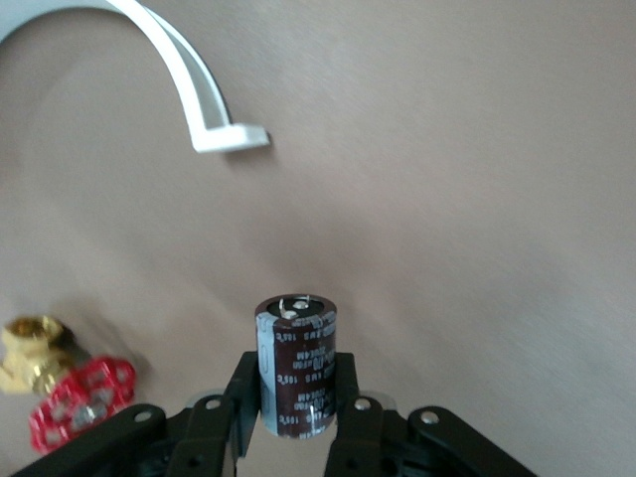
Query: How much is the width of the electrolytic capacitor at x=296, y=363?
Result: Just about 2.7 centimetres.
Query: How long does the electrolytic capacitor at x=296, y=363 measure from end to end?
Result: My estimate is 5.2 centimetres.
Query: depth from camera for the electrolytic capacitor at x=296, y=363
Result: Depth: 13.3 centimetres.
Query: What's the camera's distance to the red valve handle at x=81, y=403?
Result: Looks like 18.2 centimetres.
